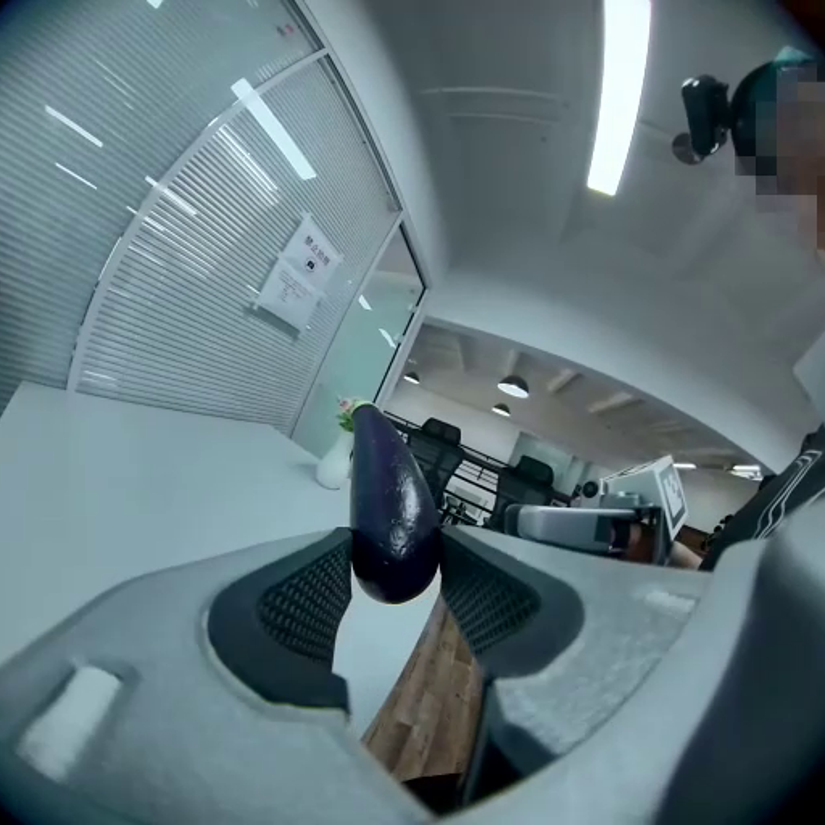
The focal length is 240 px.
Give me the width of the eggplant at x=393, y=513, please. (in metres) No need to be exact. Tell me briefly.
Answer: Side to side, the width of the eggplant at x=393, y=513 is about 0.04 metres.
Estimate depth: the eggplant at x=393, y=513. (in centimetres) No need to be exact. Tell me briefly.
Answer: From the viewpoint of this photo, the eggplant at x=393, y=513 is 10 centimetres away.
